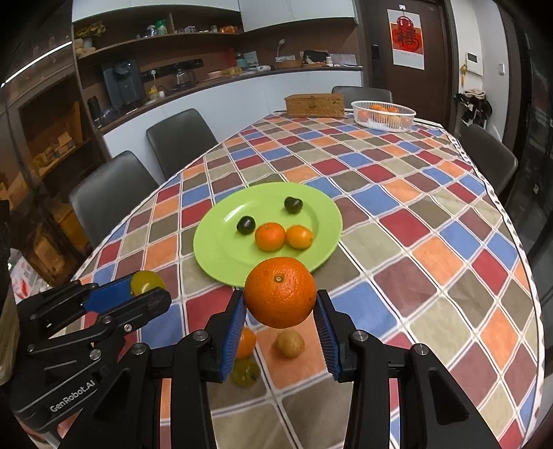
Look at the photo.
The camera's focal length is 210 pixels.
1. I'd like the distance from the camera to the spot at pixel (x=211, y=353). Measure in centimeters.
7.0 cm
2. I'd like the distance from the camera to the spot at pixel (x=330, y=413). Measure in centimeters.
14.0 cm
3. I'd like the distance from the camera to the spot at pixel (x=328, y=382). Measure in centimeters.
16.3 cm
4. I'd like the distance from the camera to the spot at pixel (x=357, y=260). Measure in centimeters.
26.1 cm
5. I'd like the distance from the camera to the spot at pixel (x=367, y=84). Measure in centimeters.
146.3 cm
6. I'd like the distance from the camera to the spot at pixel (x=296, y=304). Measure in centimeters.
10.3 cm
